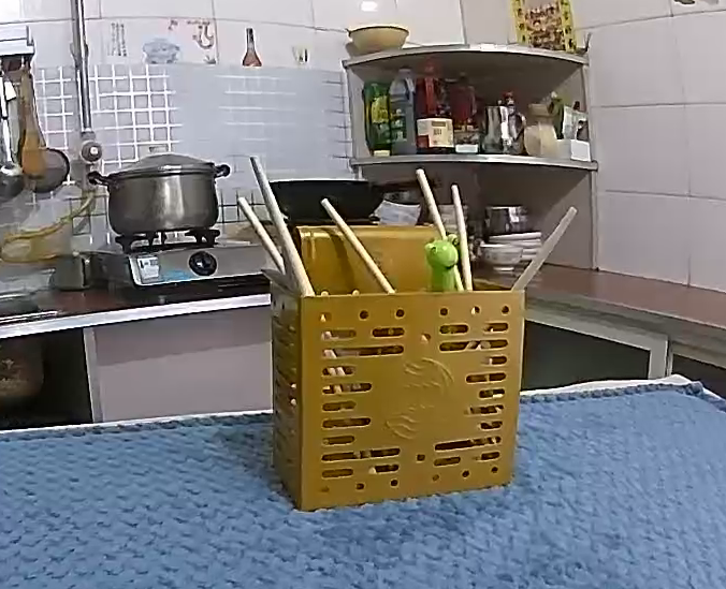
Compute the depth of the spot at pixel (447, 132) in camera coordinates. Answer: about 1929 millimetres
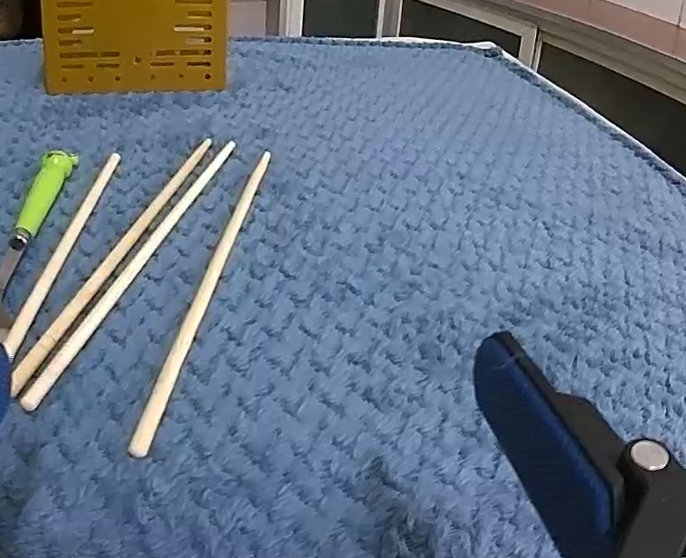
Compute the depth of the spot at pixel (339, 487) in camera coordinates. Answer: about 167 millimetres
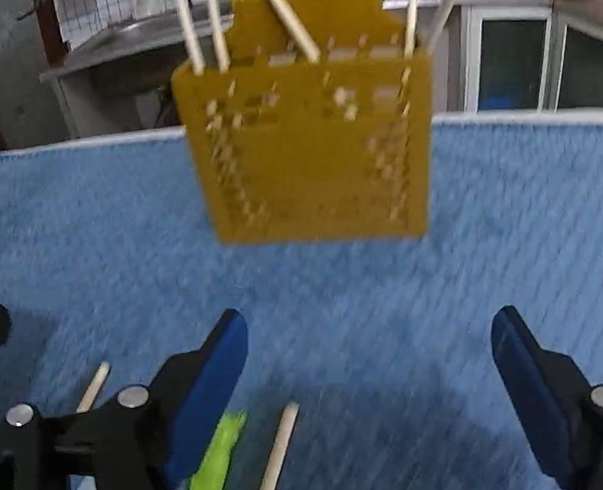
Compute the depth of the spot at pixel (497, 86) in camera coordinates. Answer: about 1148 millimetres
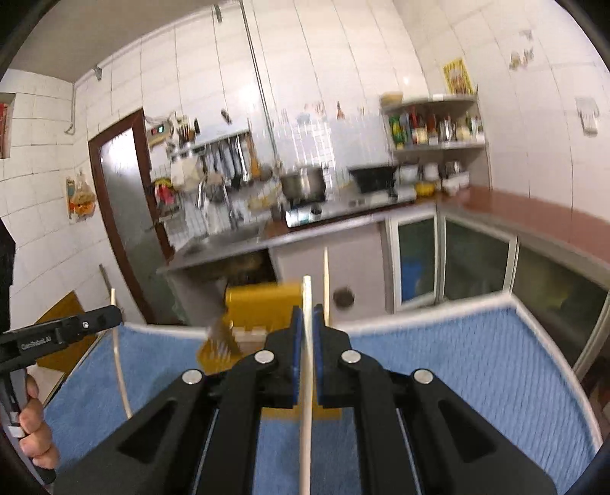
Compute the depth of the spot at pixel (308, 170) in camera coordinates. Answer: about 1162 millimetres
